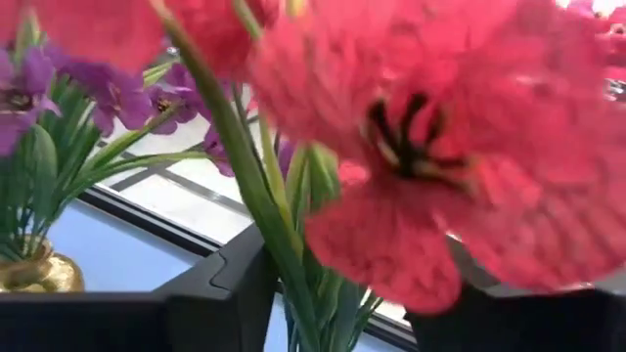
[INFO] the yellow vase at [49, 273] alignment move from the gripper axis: 19.5cm left / 8.7cm down
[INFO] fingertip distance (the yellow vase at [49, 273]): 23.0cm
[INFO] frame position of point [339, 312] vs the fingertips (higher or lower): lower
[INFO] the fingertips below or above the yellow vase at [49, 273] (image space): above
